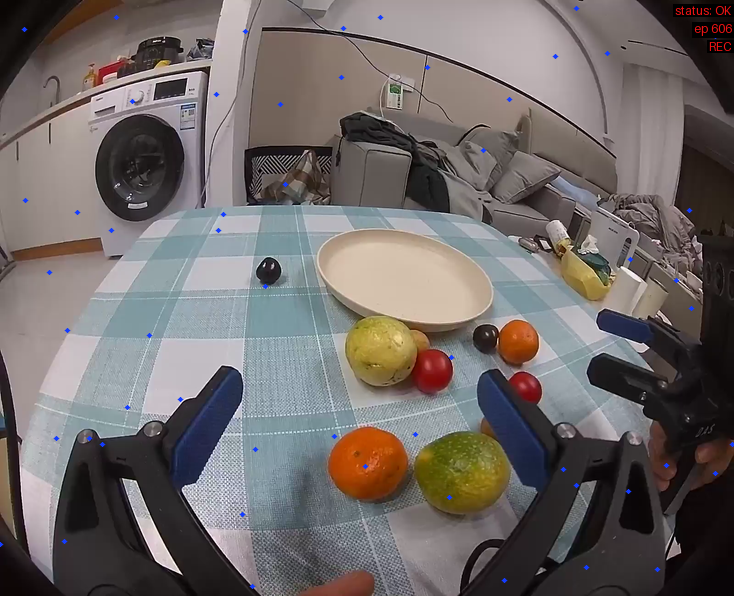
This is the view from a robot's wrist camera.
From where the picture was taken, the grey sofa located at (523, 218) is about 145.3 cm away.
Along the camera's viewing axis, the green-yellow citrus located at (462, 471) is 12.1 cm out.
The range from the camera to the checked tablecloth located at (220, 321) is 26.3 cm.
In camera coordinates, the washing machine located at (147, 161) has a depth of 97.3 cm.
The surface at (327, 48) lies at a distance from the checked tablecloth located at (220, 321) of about 188.7 cm.
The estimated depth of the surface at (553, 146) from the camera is 195.9 cm.
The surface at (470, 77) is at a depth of 158.7 cm.
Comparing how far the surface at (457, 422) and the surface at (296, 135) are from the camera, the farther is the surface at (296, 135).
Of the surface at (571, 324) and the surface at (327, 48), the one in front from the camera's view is the surface at (571, 324).
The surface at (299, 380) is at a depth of 22.3 cm.
